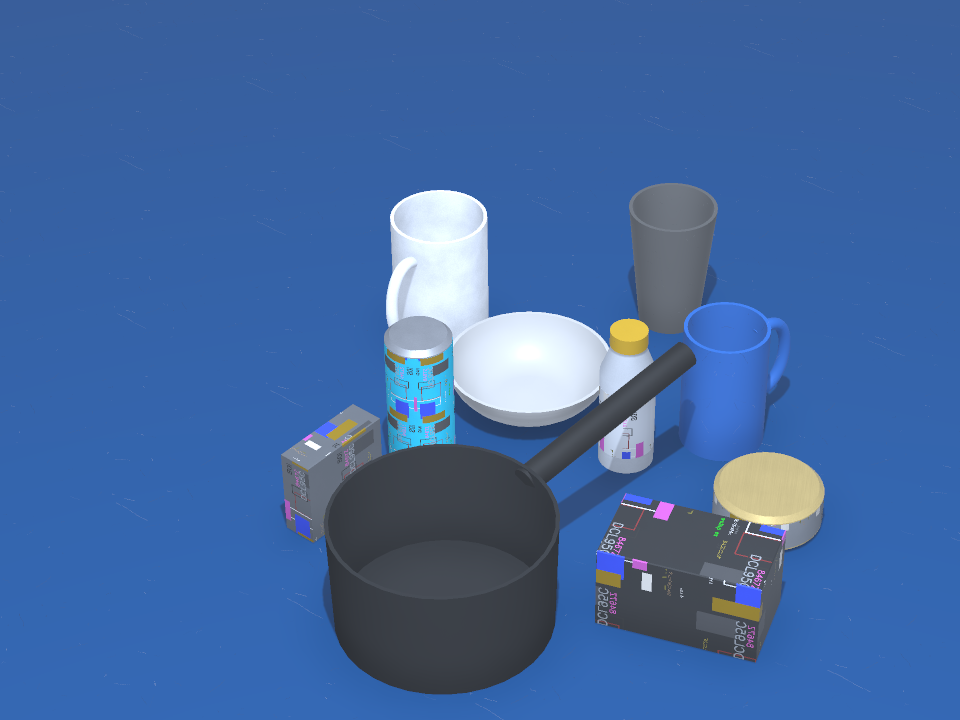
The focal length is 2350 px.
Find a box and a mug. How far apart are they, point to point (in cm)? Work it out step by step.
Box: at (326, 466), depth ≈ 178.7 cm
Mug: at (728, 379), depth ≈ 183.7 cm
Offset across the image ≈ 31.7 cm
Depth offset = 183.7 - 178.7 = 5.0 cm
Distance = √(offset across the image² + depth offset²) = √(31.7² + 5.0²) = 32.1 cm
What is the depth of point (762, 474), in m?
1.82
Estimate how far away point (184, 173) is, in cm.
223.9
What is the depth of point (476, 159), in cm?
225.1
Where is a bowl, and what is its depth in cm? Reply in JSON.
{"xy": [528, 367], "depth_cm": 198.2}
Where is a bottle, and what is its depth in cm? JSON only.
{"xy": [616, 372], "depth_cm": 182.3}
